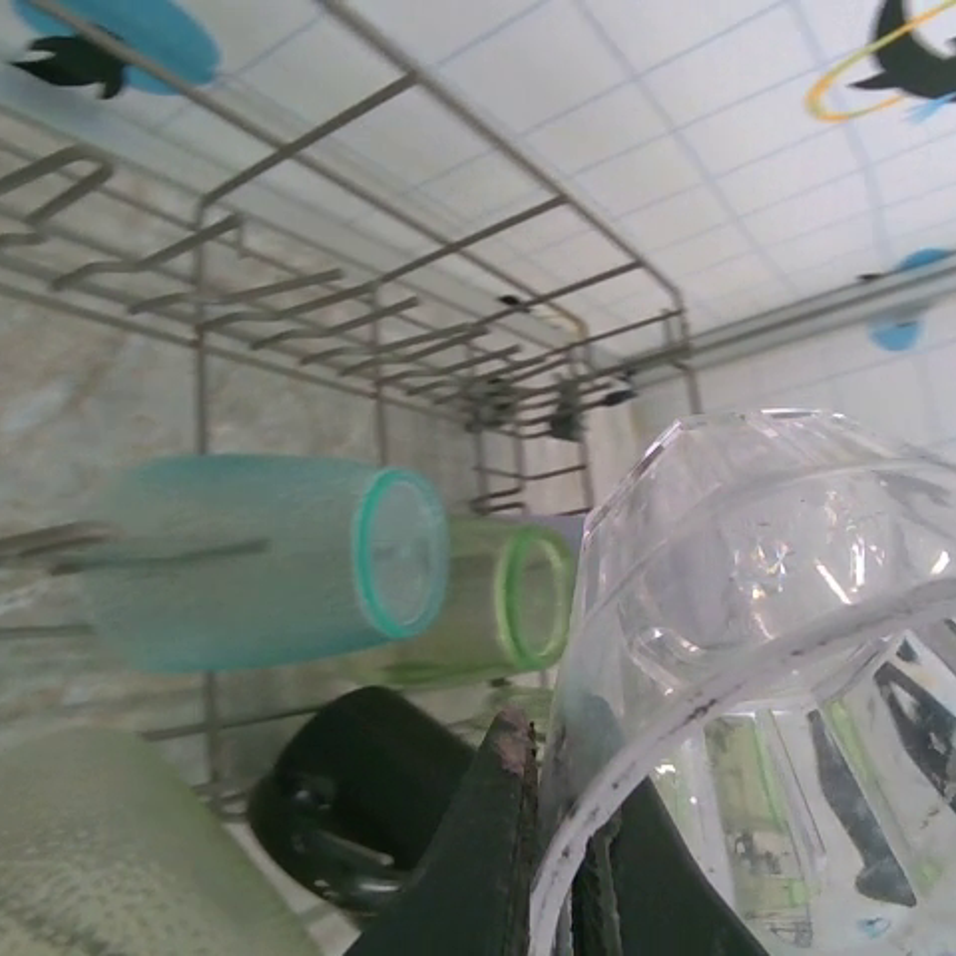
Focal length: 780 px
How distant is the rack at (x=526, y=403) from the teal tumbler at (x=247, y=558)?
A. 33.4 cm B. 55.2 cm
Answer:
A.
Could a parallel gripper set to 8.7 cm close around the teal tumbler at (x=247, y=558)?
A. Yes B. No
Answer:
A.
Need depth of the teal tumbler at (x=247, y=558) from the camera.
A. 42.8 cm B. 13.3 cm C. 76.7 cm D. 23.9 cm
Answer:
D.
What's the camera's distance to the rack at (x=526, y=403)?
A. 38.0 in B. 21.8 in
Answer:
B.
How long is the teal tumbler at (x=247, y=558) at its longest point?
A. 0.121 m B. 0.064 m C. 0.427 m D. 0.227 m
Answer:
A.
